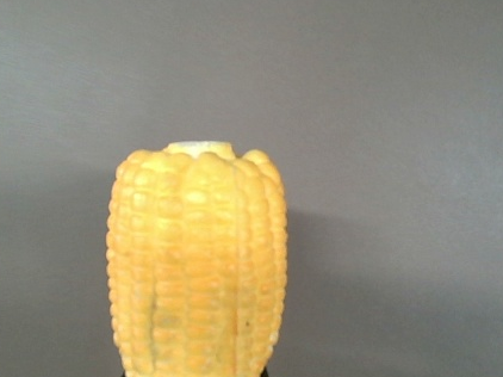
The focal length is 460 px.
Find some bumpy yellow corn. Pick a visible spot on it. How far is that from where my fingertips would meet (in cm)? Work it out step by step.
Where the fingertips would meet: pixel (202, 374), depth ~ 16.4 cm
Bumpy yellow corn: pixel (197, 221), depth ~ 11.7 cm
Ahead = object depth - fingertip depth = 11.7 - 16.4 = -4.7 cm
Right of the fingertips ~ 0.2 cm
Down from the fingertips ~ -5.6 cm
Distance = sqrt(ahead**2 + right**2 + down**2) = sqrt((-4.7)**2 + 0.2**2 + (-5.6)**2) = 7.3 cm
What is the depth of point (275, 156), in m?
0.227
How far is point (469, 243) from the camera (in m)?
0.228
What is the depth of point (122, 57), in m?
0.225
